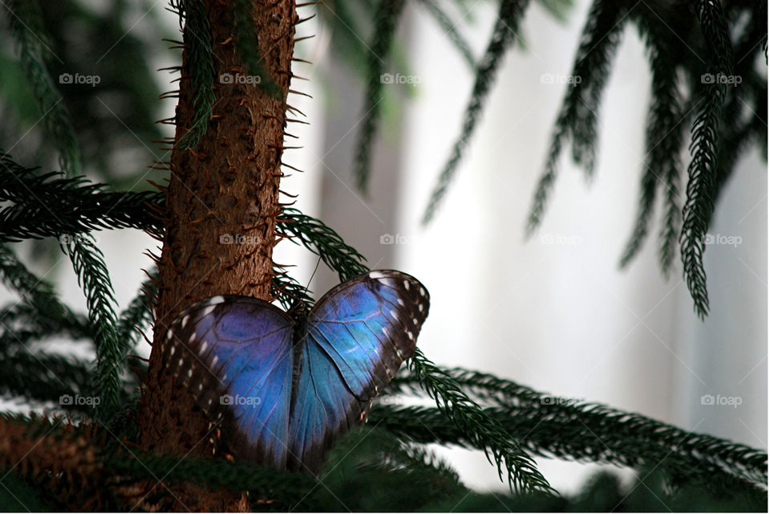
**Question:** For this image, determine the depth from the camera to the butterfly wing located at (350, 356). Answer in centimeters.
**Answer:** ~31.1 centimeters.

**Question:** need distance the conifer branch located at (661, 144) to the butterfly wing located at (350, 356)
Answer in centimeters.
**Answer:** ~24.1 centimeters.

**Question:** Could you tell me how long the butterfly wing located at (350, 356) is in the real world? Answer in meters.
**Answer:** ~0.082 meters.

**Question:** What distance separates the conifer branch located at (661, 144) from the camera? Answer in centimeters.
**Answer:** ~45.9 centimeters.

